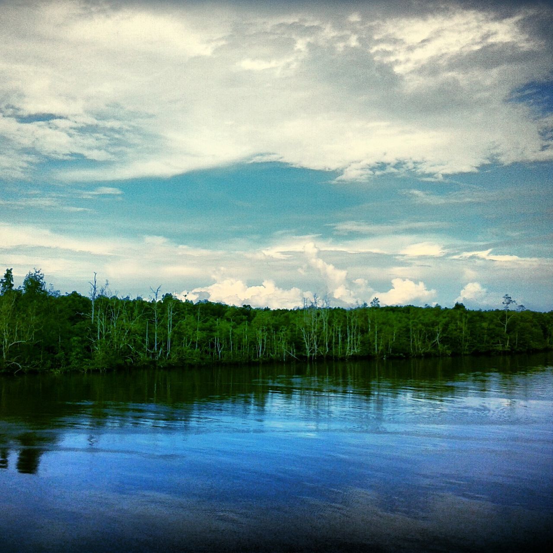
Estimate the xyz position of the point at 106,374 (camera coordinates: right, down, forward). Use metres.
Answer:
(-19.62, 11.32, 59.88)

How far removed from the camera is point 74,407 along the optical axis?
105 ft

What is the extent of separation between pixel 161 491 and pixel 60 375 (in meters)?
47.6

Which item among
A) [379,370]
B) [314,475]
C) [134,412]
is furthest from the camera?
[379,370]

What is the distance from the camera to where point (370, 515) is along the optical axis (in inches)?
492

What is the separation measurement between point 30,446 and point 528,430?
21426 millimetres

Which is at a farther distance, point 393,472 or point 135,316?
point 135,316

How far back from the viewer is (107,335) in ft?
232

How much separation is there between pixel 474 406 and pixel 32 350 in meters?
49.8

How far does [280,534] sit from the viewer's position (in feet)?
37.4

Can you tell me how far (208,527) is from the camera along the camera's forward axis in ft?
38.6

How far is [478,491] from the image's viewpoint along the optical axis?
567 inches

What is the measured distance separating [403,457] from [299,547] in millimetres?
8664

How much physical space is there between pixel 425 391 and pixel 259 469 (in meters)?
27.7

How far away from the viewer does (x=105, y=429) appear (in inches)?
940

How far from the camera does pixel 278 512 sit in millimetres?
12750

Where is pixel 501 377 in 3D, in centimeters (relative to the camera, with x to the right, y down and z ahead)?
(2325, 1046, 5341)

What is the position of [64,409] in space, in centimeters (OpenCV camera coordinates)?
(-1266, 793, 3091)

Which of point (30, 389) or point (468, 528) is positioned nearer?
point (468, 528)

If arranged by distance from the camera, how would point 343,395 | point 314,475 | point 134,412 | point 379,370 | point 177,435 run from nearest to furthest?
point 314,475 < point 177,435 < point 134,412 < point 343,395 < point 379,370

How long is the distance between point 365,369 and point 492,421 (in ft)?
141

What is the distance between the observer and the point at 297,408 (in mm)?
31797
